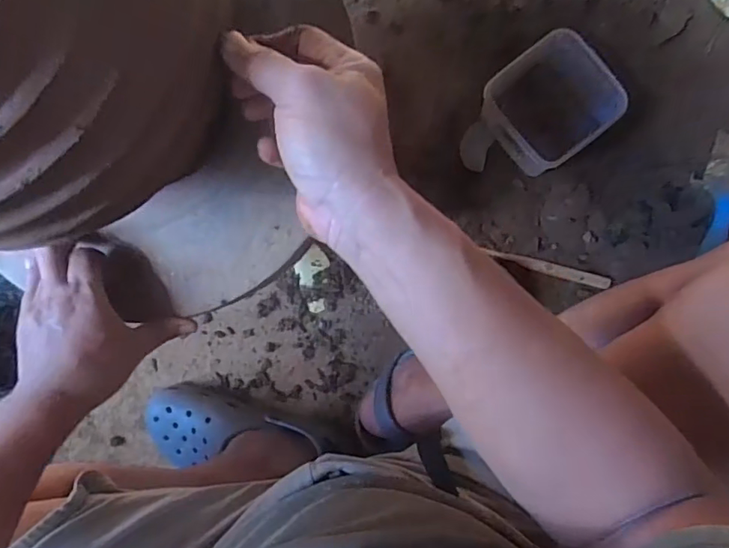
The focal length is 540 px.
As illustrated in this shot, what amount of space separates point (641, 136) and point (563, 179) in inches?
4.76

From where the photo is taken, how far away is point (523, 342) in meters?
0.30

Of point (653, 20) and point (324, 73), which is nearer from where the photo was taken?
point (324, 73)

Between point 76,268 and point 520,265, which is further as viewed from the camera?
point 520,265

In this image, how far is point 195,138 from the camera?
32.5 cm

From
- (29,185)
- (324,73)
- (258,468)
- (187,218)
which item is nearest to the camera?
(29,185)

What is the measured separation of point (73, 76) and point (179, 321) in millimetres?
275

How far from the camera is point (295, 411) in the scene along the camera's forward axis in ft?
2.36

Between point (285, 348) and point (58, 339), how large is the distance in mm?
358

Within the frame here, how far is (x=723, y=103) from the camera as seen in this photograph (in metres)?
0.67

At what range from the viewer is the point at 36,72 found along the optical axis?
22.2 cm

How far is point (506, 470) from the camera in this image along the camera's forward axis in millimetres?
312

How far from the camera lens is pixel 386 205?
0.29 m

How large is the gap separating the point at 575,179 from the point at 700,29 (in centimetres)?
25.8

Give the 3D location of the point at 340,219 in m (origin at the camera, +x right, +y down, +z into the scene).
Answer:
(-0.014, -0.030, 0.302)

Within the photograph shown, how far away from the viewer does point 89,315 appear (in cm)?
42.7

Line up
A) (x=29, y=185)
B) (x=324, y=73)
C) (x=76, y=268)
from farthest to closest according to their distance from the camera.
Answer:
(x=76, y=268) → (x=324, y=73) → (x=29, y=185)

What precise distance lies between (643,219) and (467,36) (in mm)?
340

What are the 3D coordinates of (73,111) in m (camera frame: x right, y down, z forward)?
(-0.130, -0.072, 0.240)

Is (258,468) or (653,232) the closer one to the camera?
(258,468)

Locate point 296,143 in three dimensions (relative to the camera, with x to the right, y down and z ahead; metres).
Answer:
(-0.037, -0.070, 0.290)

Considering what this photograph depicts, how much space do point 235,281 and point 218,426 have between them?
0.28 meters

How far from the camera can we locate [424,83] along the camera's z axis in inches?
29.30
